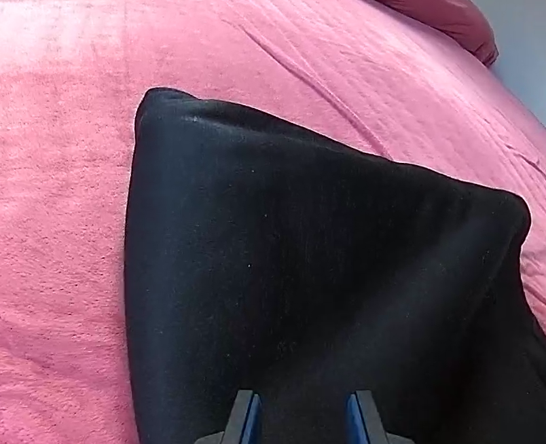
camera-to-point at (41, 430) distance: 14.9 cm
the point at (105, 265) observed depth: 21.9 cm
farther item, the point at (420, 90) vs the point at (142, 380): the point at (420, 90)
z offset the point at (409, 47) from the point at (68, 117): 60.0 cm
